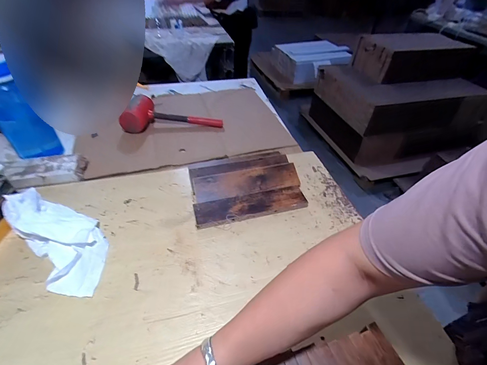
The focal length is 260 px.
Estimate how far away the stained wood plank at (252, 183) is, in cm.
62.7
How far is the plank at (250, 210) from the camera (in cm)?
58.3
